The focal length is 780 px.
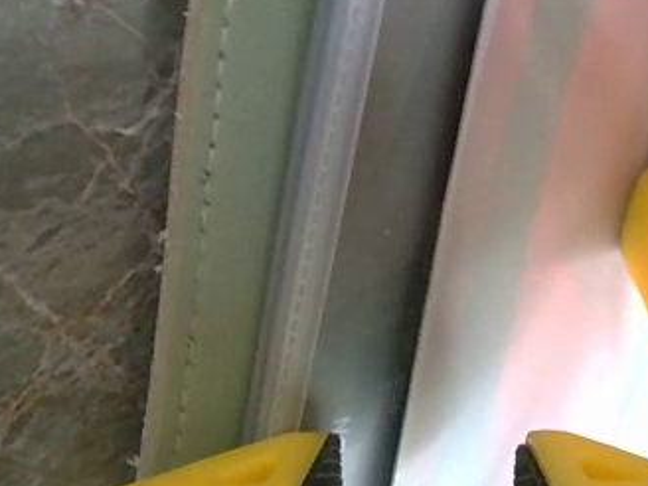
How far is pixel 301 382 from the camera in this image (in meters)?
0.10

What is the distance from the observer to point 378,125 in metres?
0.09

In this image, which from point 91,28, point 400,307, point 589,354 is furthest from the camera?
point 589,354

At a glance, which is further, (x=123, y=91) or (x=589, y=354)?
(x=589, y=354)

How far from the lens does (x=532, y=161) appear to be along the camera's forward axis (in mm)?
101

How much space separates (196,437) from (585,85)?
0.217 feet

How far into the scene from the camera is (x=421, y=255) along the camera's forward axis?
10.0 centimetres

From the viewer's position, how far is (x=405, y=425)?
4.31 inches

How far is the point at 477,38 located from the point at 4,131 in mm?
53

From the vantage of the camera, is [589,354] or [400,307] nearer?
[400,307]

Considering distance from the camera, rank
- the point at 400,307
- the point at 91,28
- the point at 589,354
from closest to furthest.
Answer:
the point at 91,28
the point at 400,307
the point at 589,354

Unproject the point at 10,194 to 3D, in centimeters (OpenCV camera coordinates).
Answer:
(-2.9, -0.5, 7.7)

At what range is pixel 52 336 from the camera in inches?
3.35

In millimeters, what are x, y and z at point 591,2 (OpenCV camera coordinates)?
(34, -31, 94)

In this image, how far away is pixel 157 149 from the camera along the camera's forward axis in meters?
0.08

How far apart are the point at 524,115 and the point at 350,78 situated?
0.083 feet

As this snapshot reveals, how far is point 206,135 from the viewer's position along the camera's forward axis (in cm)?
8.3

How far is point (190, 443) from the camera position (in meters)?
0.10

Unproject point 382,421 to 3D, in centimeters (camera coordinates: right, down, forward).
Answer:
(0.8, 2.4, 10.9)

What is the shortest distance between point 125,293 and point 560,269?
6.2cm

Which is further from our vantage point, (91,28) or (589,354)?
(589,354)

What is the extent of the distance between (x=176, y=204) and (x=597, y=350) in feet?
0.25

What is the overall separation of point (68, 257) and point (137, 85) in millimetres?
19
